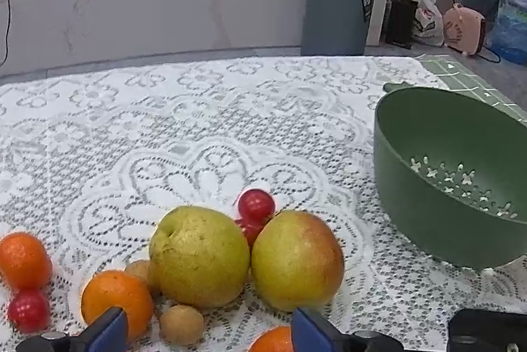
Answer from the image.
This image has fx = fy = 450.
Which of the green-yellow apple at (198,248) or the green colander would be the wrong answer to 'which is bigger in real life?'
Answer: the green-yellow apple
Reading the image from left to right, which do you come to first, the green-yellow apple or the green colander?
Answer: the green-yellow apple
If we cropped this photo down to only its right half, would the green colander still be in it?
Answer: yes
If a lidar swept both from the same distance, which of the green-yellow apple or the green colander would it hit with fewer beams?
Answer: the green-yellow apple
